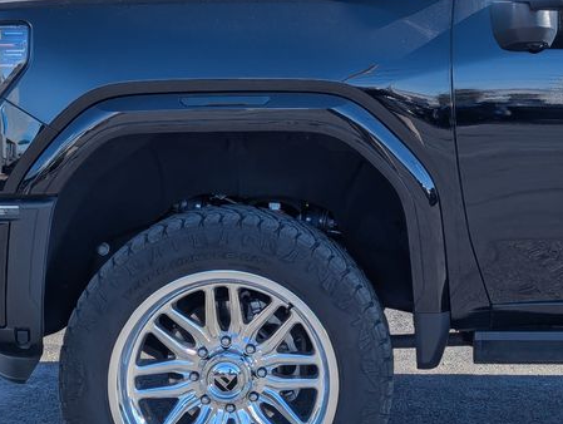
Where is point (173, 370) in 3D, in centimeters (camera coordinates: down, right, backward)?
(43, -29, -368)

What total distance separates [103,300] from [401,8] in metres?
1.11

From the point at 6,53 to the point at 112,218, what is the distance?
64 centimetres

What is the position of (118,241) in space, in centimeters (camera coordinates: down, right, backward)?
(9, -49, -405)

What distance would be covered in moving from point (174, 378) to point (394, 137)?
967 millimetres

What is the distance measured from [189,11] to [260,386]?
3.41 ft

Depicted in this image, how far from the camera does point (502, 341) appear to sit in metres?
3.55

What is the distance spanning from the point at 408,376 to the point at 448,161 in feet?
5.96

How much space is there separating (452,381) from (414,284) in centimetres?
160

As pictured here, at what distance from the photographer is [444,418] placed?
466 centimetres

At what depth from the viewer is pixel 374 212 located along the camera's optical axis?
3.93m

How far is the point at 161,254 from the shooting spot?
3.55m

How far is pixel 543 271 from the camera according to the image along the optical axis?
356 centimetres

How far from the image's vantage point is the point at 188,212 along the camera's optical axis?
11.9 ft

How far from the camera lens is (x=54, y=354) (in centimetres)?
551

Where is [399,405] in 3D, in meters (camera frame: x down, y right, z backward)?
(0.70, 0.43, -4.81)

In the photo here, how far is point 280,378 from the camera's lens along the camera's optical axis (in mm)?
3679

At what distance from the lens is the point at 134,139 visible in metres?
3.66
